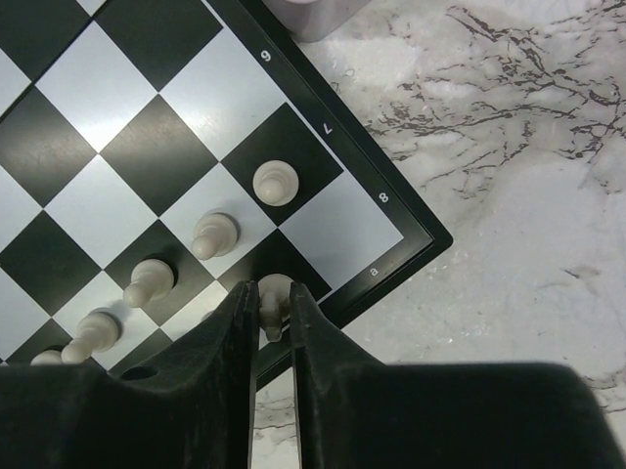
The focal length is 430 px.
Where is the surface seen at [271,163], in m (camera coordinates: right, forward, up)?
(-0.015, 0.146, 0.024)

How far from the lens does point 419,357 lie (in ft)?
0.598

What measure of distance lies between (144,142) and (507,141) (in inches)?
5.30

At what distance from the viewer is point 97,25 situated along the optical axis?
0.457ft

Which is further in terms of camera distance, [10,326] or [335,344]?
[10,326]

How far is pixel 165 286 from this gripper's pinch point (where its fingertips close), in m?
0.042

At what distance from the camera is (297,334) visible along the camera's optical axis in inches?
3.78

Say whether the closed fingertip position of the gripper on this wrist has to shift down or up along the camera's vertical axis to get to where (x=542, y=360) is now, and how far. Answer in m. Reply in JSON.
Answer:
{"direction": "down", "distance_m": 0.036}

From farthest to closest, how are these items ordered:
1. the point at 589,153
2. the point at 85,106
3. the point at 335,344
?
the point at 589,153
the point at 85,106
the point at 335,344

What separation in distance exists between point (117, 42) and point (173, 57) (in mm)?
20

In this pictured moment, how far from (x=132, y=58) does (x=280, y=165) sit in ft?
0.205

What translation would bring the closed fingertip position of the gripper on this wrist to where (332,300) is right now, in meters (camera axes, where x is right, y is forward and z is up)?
(0.021, 0.014, -0.005)

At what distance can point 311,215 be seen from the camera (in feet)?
0.508

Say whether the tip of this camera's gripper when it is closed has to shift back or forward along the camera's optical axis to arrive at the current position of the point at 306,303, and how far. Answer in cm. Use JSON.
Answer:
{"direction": "back", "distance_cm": 3.0}

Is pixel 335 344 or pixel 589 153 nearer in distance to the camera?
pixel 335 344

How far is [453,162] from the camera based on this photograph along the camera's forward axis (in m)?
0.167

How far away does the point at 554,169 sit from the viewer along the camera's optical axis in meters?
0.167

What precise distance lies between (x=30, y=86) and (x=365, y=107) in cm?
12.1

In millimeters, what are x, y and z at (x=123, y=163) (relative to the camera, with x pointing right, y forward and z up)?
(-69, 150, 26)

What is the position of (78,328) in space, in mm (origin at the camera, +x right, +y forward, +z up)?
(-92, 161, -37)

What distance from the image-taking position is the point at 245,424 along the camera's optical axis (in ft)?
0.321

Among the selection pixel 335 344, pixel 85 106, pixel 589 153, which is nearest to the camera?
pixel 335 344

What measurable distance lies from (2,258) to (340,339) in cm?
14.4

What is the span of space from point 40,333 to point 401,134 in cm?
16.5

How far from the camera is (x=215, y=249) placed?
151 mm

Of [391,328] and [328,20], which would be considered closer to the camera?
[328,20]

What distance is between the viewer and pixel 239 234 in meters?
0.156
